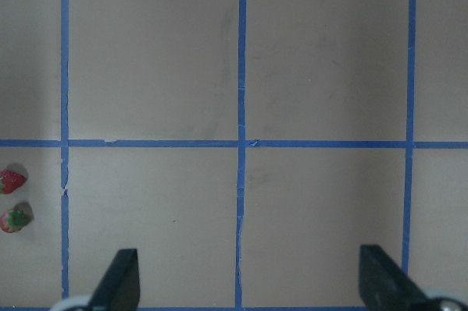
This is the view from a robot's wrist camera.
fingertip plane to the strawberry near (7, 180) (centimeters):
31.1
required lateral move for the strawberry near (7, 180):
left
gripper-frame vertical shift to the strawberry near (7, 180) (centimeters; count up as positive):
-4.8
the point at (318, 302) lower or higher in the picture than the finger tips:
lower
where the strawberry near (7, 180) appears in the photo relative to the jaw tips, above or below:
above
